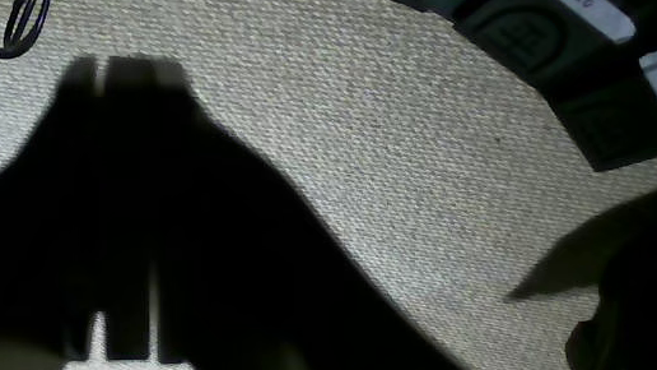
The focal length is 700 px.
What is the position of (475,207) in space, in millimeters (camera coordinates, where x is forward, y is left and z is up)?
(788, -143, -22)

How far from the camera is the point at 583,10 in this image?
53.0 cm

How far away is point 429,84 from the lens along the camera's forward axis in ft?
2.28

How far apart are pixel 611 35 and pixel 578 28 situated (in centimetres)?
2.1

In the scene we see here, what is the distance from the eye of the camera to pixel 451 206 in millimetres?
787

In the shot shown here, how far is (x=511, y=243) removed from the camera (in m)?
0.82

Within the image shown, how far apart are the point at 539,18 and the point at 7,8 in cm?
45.8

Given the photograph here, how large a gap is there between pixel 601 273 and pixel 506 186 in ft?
0.50

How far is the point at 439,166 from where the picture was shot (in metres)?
0.75

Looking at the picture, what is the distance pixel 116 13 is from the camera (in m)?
0.63

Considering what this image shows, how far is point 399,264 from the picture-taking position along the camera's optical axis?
84.0 cm

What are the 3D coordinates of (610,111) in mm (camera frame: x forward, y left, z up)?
(584, -199, 56)

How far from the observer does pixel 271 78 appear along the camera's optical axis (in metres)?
0.69

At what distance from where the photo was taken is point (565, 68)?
0.57 meters

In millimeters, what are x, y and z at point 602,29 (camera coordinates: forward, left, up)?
(539, -181, 108)

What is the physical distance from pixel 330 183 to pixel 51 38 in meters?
0.33
